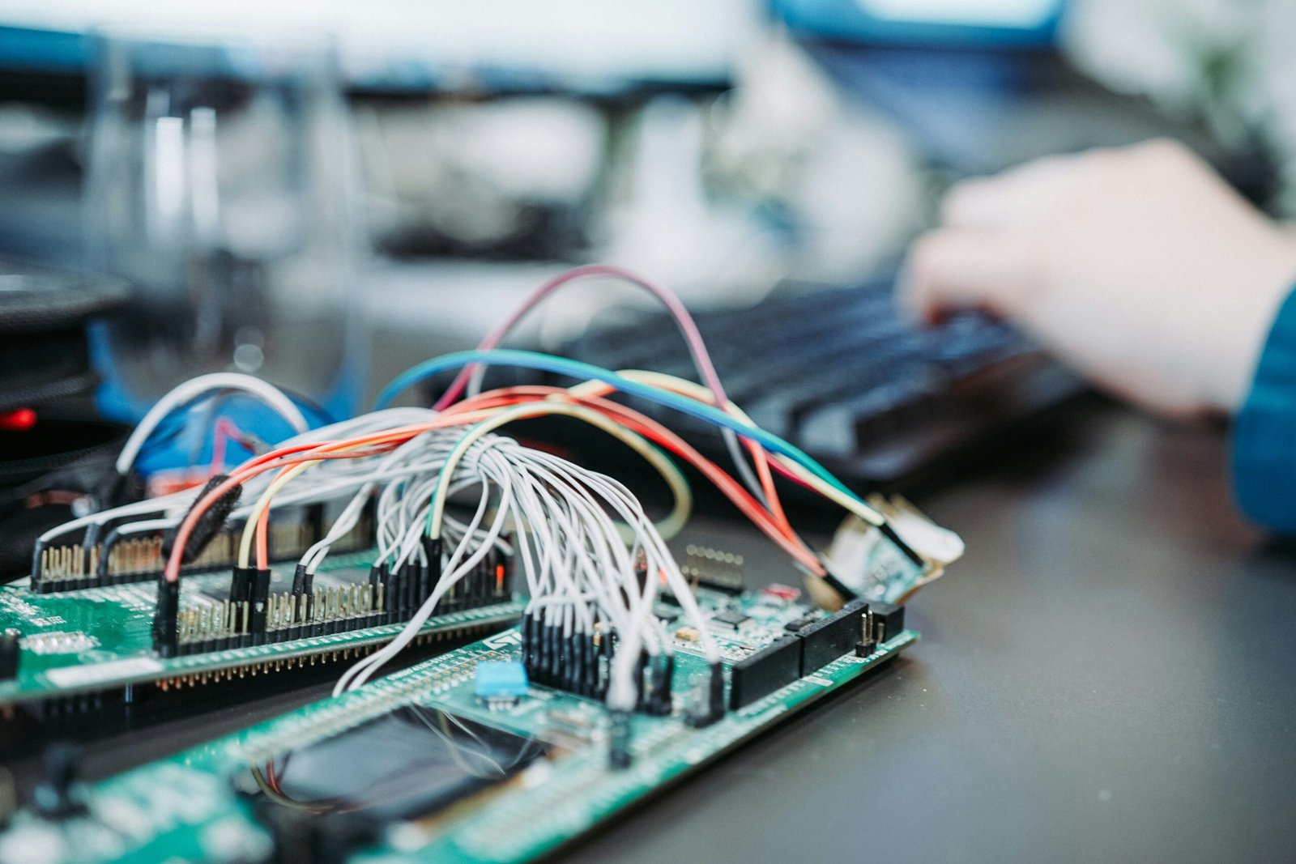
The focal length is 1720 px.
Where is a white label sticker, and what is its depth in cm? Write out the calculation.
Position in the image: (103, 671)
Endpoints: (45, 676), (161, 663)
Size in pixels = sqrt((161 - 45)^2 + (676 - 663)^2) = 117 px
Actual size: about 2.3 cm
Depth = focal length * actual size / size in pixels = 1720 * 2.3 / 117 = 33.8 cm
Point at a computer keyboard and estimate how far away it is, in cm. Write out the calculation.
Position in the image: (852, 377)
Endpoints: (568, 346), (1077, 393)
Size in pixels = sqrt((1077 - 568)^2 + (393 - 346)^2) = 511 px
Actual size: about 16.7 cm
Depth = focal length * actual size / size in pixels = 1720 * 16.7 / 511 = 56.2 cm
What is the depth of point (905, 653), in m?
0.391
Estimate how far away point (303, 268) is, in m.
0.623
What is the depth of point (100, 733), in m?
0.337
